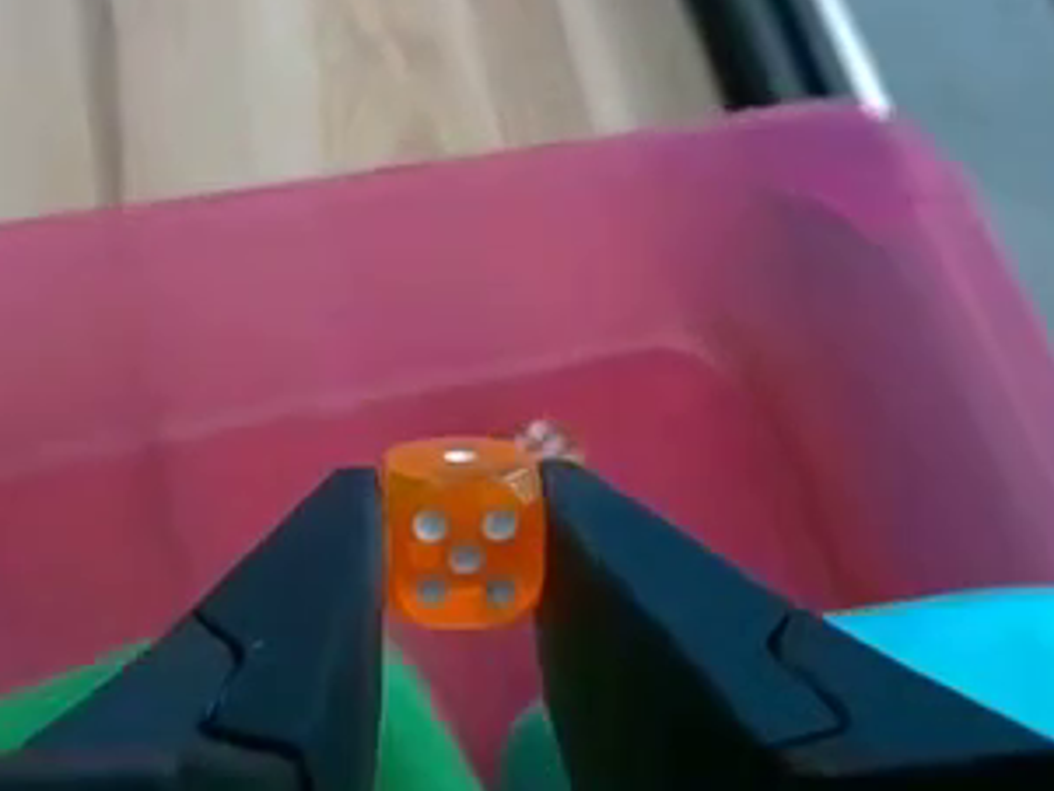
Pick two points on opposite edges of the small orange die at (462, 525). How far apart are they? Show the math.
Real span ≈ 1.6 cm
Edge pixels: (462, 439), (462, 628)
Span in the image = 628 − 439 = 189 px
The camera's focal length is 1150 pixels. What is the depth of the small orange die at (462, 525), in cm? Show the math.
Distance = focal length × real span / span in the image = 1150 × 1.6 / 189 = 9.7 cm
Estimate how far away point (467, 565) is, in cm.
9.9
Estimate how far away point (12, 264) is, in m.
0.153
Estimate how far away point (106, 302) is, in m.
0.168
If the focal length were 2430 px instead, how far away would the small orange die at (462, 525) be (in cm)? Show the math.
Distance = focal length × real span / span in the image = 2430 × 1.6 / 189 = 20.6 cm
